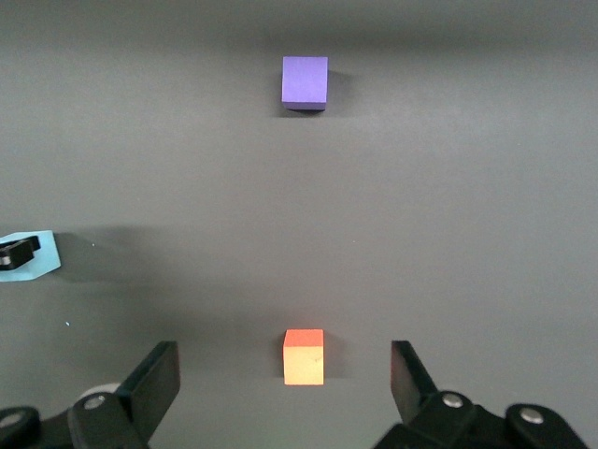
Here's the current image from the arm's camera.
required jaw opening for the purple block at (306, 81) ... 0.062m
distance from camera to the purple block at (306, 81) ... 0.495m
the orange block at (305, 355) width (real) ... 0.063m
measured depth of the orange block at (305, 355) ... 0.550m
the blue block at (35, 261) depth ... 0.547m
